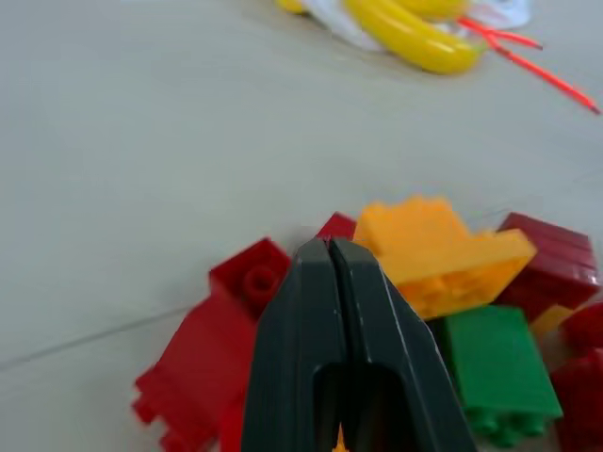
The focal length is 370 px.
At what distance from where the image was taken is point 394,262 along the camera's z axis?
11.6cm

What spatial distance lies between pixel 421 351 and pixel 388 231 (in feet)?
0.24

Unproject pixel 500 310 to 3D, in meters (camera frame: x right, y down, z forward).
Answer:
(0.075, 0.031, 0.138)

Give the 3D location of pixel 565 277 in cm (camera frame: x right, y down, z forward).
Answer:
(9.6, 1.8, 13.4)

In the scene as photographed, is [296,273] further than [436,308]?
No

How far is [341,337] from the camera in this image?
60mm

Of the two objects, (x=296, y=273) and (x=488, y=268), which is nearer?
(x=296, y=273)

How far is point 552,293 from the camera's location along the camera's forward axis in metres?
0.14

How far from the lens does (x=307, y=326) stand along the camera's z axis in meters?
0.06

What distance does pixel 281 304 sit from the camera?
0.07 m

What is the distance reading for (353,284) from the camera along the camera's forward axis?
0.07 m

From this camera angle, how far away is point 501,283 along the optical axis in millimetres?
130

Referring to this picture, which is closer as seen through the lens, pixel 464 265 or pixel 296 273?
pixel 296 273

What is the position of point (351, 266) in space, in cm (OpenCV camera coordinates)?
(1.0, 0.8, 7.3)

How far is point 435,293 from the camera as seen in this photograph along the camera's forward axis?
0.12 meters

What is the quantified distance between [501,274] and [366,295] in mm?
82

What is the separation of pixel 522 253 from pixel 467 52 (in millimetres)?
280

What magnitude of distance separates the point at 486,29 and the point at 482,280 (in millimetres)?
410

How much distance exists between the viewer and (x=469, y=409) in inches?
4.42

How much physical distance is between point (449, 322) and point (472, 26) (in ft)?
1.32
